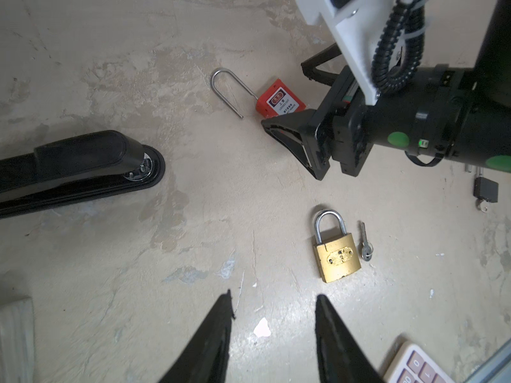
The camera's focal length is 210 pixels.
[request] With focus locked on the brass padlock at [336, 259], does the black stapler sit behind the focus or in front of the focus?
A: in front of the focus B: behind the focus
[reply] A
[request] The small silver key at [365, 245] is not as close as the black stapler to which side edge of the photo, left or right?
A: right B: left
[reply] B
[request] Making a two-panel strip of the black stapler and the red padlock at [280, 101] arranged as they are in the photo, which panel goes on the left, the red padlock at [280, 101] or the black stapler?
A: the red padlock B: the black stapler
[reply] B
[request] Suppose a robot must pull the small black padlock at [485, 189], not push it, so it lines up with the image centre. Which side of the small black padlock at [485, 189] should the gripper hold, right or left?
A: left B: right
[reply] A
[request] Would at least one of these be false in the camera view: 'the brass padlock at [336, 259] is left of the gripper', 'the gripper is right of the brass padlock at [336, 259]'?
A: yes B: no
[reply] A
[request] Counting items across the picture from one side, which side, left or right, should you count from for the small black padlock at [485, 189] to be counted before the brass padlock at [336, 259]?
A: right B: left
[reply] A
